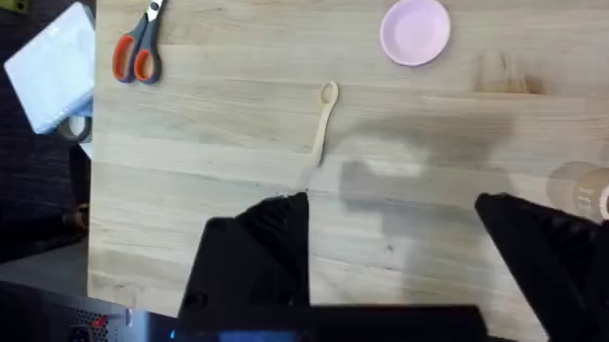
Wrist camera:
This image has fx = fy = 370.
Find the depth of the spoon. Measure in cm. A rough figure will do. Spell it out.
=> Forty-seven centimetres
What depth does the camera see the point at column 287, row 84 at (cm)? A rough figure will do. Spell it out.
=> Forty-nine centimetres
